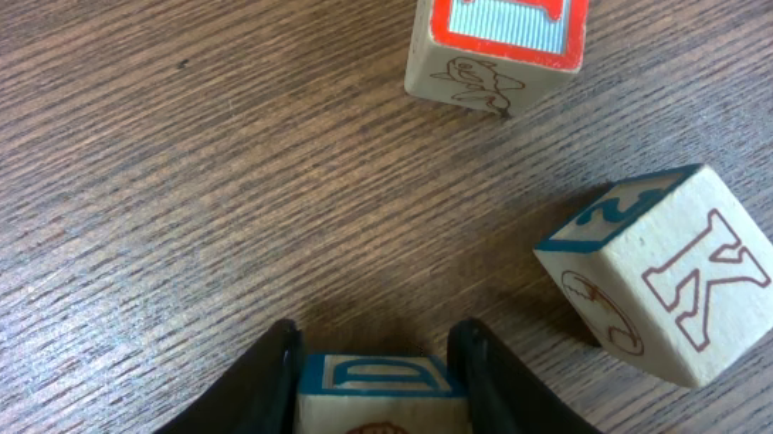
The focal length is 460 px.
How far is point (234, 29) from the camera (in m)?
0.114
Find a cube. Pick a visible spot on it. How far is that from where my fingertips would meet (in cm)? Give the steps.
Where the fingertips would meet: pixel (378, 343), depth ≈ 9.5 cm
Cube: pixel (680, 284), depth ≈ 8.1 cm
Ahead = object depth - fingertip depth = 8.1 - 9.5 = -1.4 cm
Right of the fingertips ≈ 5.4 cm
Down from the fingertips ≈ -1.5 cm
Straight-line distance = √(ahead² + right² + down²) = √((-1.4)² + 5.4² + (-1.5)²) = 5.8 cm
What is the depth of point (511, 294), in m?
0.110
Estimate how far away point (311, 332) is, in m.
0.104
